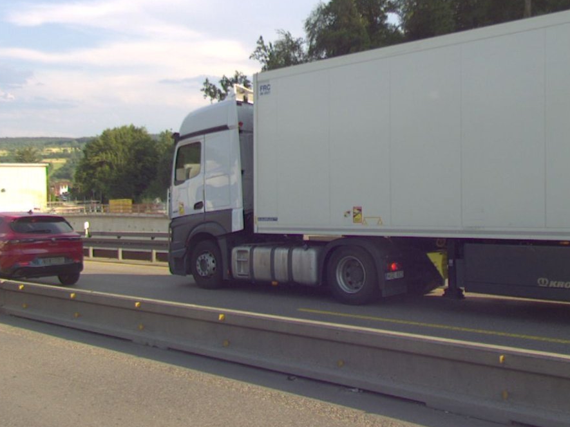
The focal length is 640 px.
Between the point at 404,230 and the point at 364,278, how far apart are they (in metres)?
1.21

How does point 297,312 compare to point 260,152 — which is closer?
point 297,312

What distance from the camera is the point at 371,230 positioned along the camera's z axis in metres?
10.0

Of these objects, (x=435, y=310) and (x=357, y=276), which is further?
(x=357, y=276)

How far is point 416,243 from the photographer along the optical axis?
37.6ft

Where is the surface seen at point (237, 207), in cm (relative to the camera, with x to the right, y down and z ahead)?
(-89, -11, 1223)

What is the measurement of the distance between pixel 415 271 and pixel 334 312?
169cm

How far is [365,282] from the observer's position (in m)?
10.6

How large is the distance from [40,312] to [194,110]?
5.59m

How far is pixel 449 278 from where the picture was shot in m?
11.0

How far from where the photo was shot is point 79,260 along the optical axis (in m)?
13.1

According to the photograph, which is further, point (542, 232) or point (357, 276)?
point (357, 276)

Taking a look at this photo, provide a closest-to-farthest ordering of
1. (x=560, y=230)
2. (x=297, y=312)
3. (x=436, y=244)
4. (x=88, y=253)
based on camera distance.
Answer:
(x=560, y=230)
(x=297, y=312)
(x=436, y=244)
(x=88, y=253)

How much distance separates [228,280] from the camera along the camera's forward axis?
1244cm

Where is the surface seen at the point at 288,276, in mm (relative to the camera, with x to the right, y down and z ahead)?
(65, 1083, 11338)

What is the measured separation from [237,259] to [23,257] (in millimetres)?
4090

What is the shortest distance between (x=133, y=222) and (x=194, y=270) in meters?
69.6

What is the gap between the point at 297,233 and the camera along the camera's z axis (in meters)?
11.1

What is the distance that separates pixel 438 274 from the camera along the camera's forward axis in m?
10.3

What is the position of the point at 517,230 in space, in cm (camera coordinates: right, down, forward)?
(311, 22, 846)

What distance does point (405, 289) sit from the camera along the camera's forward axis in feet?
33.5

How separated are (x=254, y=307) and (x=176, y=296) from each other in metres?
2.19

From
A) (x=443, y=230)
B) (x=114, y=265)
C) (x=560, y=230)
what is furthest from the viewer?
(x=114, y=265)
